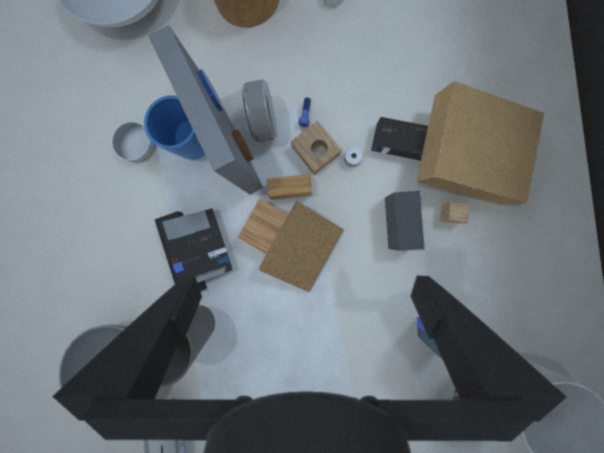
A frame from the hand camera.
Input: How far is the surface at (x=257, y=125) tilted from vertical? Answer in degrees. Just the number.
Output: 41
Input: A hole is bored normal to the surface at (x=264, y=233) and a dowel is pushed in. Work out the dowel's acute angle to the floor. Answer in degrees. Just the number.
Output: 90
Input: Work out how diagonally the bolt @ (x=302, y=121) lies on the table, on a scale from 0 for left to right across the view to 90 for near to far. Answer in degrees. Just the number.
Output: 81
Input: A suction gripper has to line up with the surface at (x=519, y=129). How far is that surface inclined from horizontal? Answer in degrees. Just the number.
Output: 13
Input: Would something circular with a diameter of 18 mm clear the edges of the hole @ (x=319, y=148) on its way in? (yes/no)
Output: yes
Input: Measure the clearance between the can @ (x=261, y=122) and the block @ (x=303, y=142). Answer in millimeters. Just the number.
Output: 22
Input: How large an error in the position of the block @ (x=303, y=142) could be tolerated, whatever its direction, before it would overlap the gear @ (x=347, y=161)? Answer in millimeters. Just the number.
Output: 7
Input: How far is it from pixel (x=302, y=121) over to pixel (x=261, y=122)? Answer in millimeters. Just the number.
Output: 81
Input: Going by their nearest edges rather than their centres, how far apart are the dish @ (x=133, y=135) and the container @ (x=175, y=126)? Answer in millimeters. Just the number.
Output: 28
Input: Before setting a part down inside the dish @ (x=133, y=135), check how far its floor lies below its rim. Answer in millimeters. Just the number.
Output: 13
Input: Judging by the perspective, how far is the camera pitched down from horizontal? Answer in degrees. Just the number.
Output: 87
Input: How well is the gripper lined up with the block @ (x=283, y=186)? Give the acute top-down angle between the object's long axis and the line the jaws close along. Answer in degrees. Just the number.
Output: 5
